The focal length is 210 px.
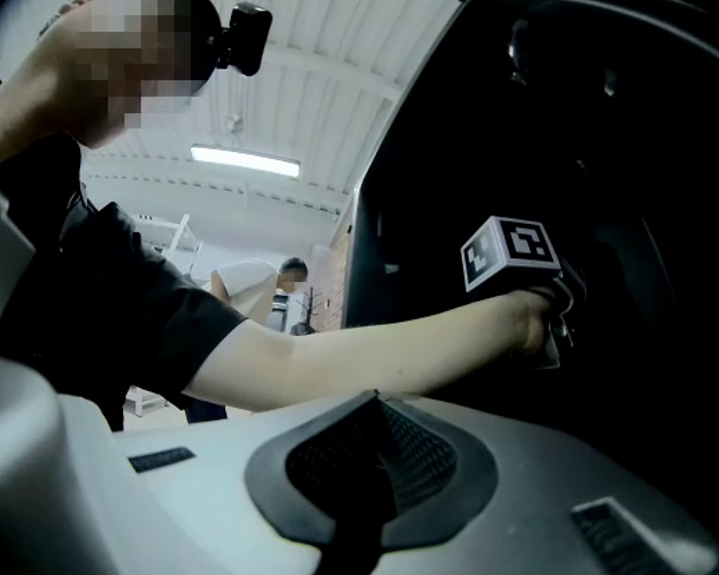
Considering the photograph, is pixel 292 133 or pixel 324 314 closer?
pixel 292 133

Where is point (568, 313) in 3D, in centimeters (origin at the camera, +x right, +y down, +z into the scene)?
(20.2, 2.5, 14.5)

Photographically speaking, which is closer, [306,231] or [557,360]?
[557,360]

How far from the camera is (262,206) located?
273.3 centimetres

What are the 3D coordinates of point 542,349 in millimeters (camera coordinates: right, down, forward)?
(182, 62, 160)

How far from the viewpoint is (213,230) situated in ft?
9.254

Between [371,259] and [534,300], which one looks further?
[371,259]

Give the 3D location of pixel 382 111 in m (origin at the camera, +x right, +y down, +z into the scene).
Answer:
(0.181, -1.653, 1.614)

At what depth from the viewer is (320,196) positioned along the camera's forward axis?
2687mm

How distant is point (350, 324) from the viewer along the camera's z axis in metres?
0.261

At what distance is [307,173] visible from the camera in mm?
2370

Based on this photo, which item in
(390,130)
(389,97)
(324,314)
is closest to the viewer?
(390,130)

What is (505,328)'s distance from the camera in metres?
0.163

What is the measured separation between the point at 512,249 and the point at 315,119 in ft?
7.579

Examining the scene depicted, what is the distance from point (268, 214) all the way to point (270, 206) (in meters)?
0.119

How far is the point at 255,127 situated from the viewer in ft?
5.743

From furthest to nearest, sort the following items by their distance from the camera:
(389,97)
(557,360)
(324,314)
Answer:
(324,314)
(389,97)
(557,360)

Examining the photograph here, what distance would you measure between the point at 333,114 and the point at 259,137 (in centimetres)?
84.6

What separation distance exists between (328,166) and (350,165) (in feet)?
0.860

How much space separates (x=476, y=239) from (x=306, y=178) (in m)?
2.724

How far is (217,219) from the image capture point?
8.466ft

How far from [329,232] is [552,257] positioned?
10.077 feet

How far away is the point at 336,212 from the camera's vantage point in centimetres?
299.6
